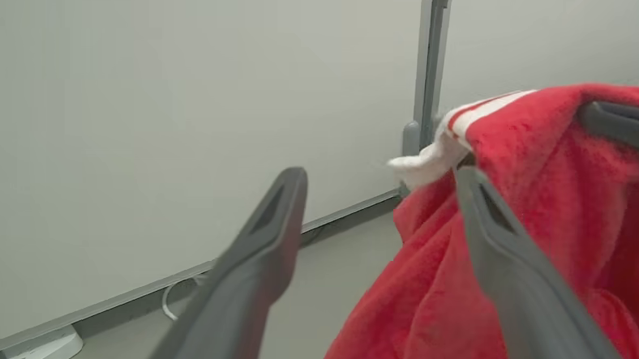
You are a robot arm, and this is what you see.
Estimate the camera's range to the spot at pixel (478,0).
It's about 736 mm away.
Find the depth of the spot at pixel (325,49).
Close to 655 mm.
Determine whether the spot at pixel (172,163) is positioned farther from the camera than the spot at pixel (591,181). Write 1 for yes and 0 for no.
1
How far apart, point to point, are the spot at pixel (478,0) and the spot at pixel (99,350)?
They're about 927 mm apart.
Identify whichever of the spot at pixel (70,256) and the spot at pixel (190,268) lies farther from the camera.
I'd go with the spot at pixel (190,268).
